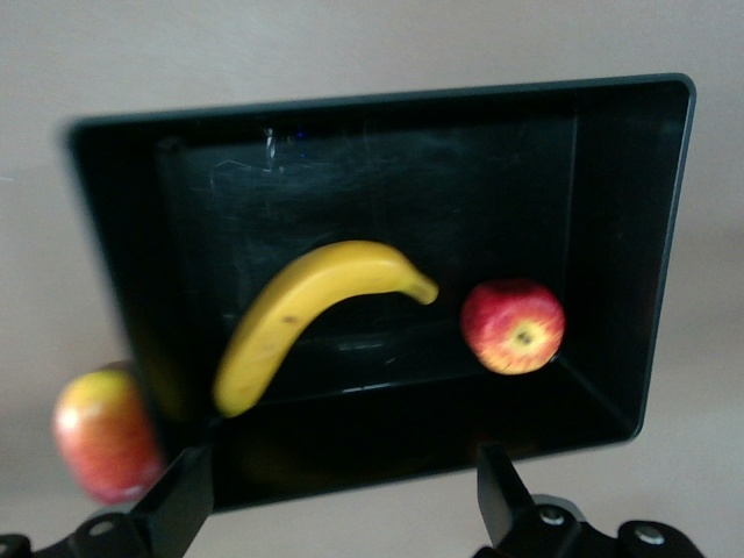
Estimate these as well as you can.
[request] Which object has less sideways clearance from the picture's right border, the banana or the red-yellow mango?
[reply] the banana
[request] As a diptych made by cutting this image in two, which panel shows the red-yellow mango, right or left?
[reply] left
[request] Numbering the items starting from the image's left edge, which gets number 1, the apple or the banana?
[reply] the banana
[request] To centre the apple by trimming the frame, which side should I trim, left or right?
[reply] left
